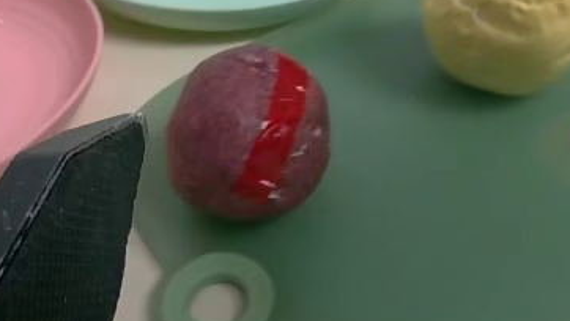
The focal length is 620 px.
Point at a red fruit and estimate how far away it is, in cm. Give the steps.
Pixel: (249, 131)
Edges: (248, 44), (248, 221)
Size in pixels = 221 - 44 = 177 px
True size ≈ 5.9 cm
Distance = focal length * true size / size in pixels = 620 * 5.9 / 177 = 20.7 cm
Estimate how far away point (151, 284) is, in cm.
19.5
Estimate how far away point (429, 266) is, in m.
0.205
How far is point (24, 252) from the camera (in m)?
0.063
